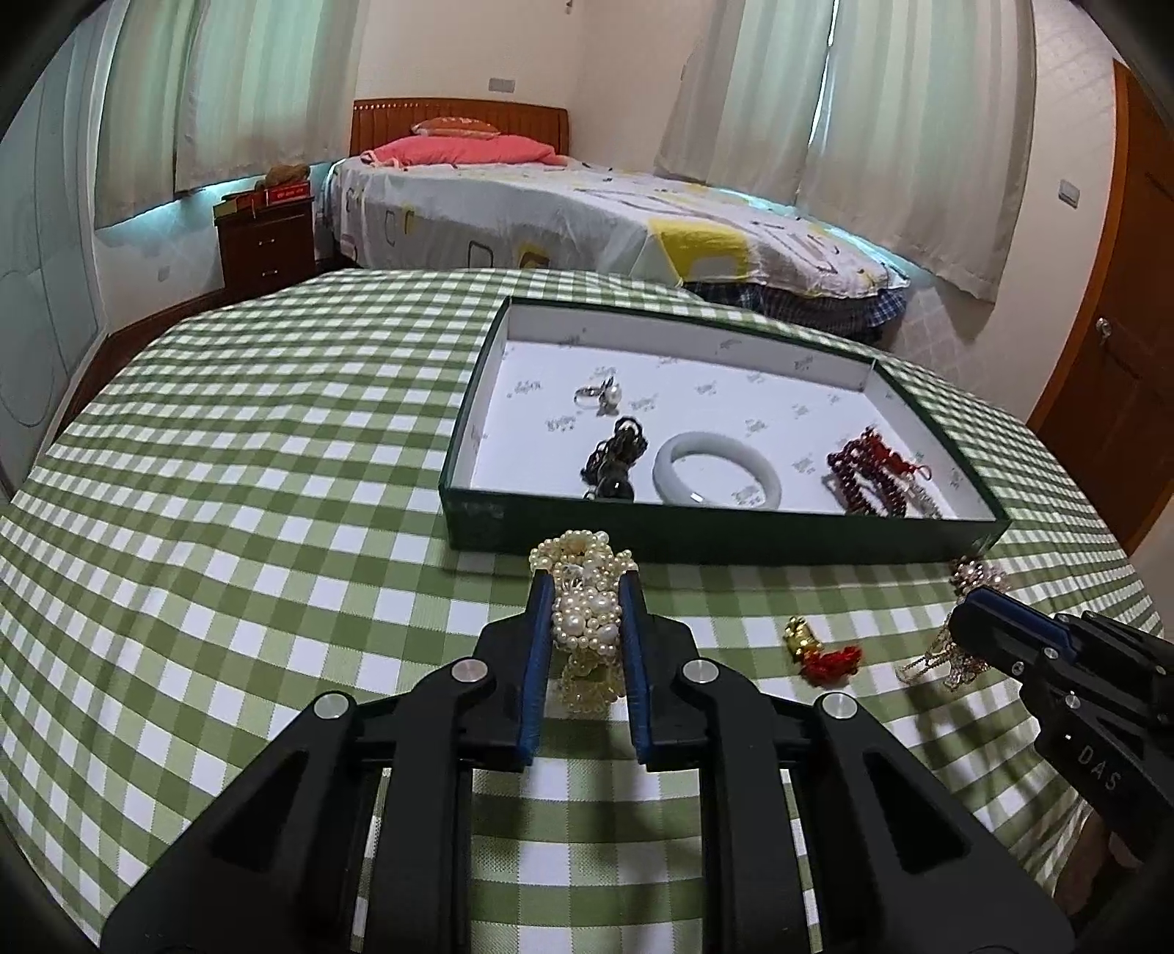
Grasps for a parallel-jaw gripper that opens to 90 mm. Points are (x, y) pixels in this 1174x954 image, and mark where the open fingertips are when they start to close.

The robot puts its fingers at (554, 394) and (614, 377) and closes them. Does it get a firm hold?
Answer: No

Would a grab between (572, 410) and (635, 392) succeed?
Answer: Yes

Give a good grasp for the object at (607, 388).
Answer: [[578, 404], [627, 394]]

